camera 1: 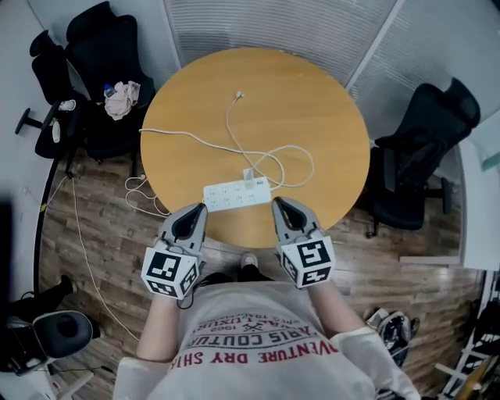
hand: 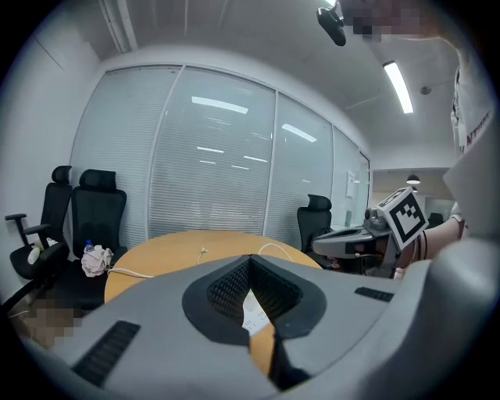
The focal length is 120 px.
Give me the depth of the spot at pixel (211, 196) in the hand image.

The depth is 97.9cm.

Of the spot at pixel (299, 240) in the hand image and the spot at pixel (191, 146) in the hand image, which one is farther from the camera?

The spot at pixel (299, 240) in the hand image is the farther one.

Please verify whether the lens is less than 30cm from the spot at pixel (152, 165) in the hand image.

No

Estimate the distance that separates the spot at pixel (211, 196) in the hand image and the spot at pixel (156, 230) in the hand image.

They're about 57.4cm apart.

